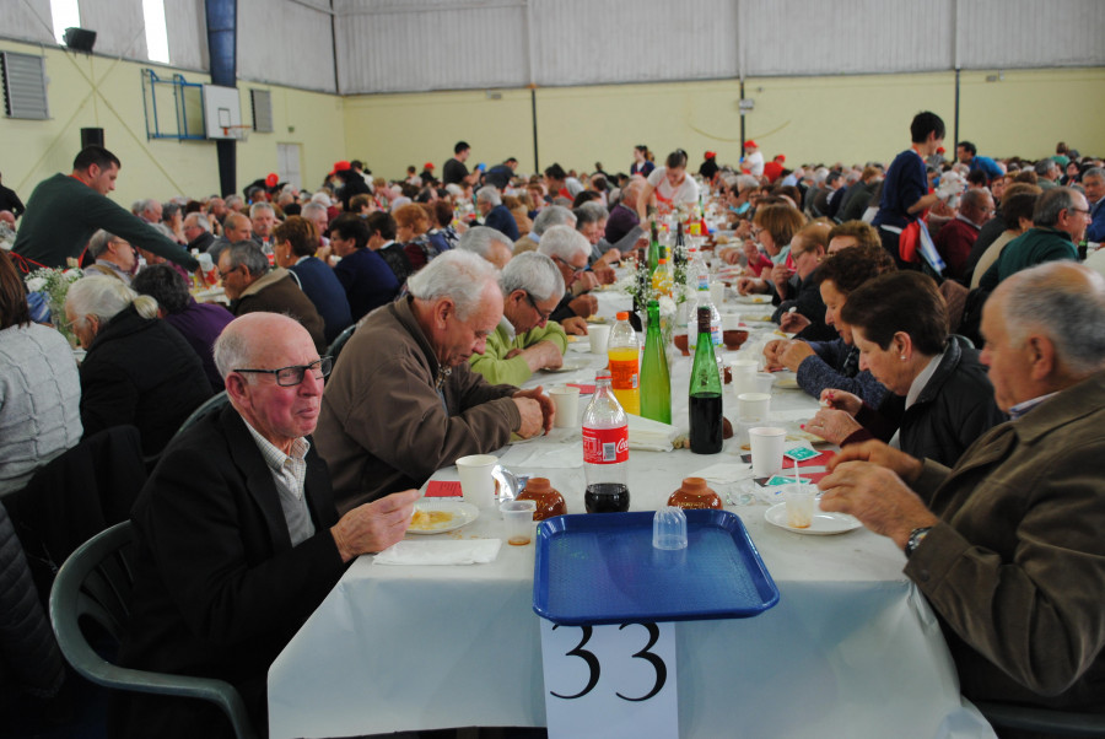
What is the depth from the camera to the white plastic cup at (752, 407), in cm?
244.3
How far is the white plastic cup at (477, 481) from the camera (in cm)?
188.2
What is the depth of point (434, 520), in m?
1.784
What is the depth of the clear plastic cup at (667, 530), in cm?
161.5
